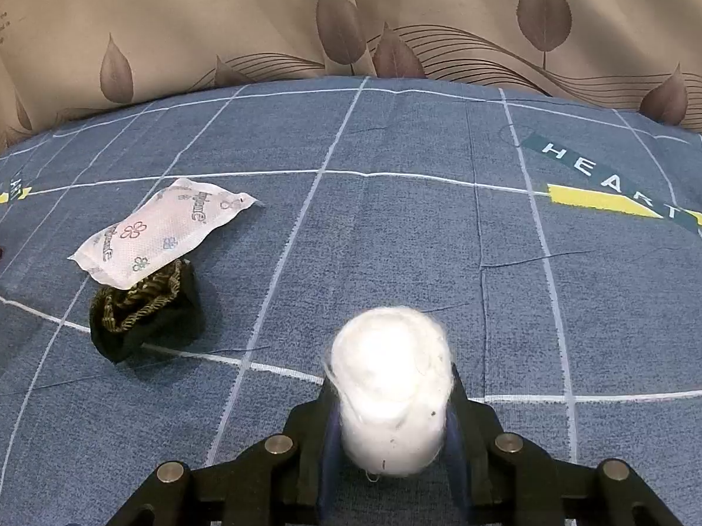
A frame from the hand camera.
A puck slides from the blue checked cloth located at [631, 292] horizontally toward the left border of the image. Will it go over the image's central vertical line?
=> yes
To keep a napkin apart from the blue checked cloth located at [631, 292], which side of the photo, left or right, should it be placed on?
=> left
